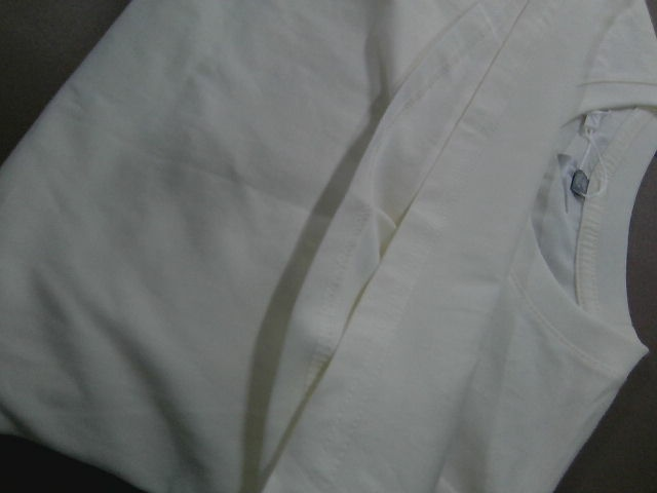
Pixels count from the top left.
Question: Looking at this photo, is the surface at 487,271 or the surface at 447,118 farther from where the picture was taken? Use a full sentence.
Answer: From the camera's viewpoint, the farther of the surface at 487,271 and the surface at 447,118 is the surface at 447,118.

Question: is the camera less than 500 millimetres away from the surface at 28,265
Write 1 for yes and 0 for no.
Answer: 1

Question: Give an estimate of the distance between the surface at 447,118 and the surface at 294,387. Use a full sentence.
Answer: Taking depth into account, the surface at 447,118 and the surface at 294,387 are 172 millimetres apart.

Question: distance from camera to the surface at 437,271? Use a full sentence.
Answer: The depth at the surface at 437,271 is 230 millimetres.

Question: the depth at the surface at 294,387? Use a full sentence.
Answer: The surface at 294,387 appears at a camera distance of 200 millimetres.

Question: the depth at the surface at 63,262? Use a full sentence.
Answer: The distance from the camera to the surface at 63,262 is 214 millimetres.

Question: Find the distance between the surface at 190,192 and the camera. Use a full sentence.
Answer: Relative to the camera, the surface at 190,192 sits at a depth of 239 millimetres.

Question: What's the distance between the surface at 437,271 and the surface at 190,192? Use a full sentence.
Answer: The 3D distance between the surface at 437,271 and the surface at 190,192 comes to 129 millimetres.

